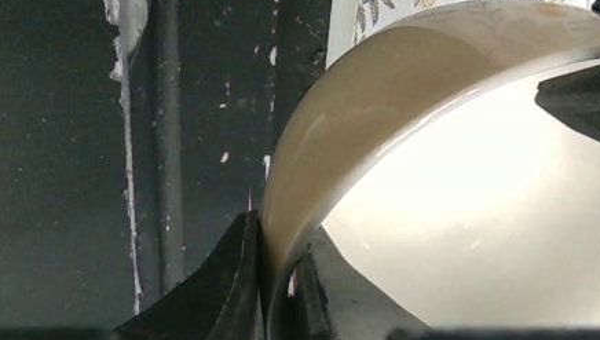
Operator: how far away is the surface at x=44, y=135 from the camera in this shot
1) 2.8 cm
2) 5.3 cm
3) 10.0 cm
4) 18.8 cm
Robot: 4
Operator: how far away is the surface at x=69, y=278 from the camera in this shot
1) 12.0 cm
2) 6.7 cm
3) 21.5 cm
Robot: 3
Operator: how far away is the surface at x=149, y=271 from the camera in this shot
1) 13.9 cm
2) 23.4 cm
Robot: 2
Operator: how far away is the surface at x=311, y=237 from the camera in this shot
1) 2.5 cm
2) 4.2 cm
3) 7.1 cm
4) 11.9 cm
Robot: 4
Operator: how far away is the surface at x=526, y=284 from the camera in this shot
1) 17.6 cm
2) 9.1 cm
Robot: 1
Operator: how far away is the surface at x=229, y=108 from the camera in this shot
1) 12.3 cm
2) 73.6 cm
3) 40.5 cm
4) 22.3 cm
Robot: 4
